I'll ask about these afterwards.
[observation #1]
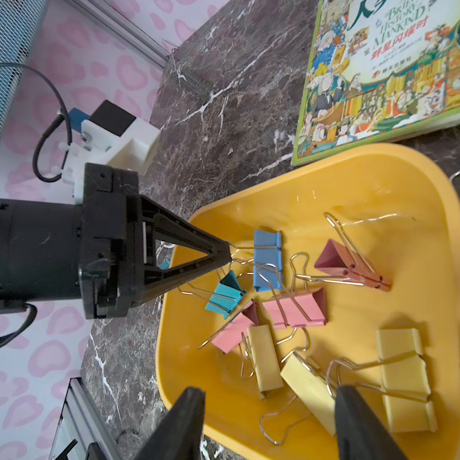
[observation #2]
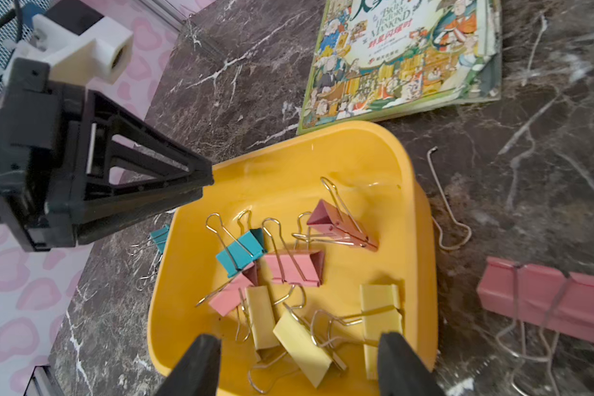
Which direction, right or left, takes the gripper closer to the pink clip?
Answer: right
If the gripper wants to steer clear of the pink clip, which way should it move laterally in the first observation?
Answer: left
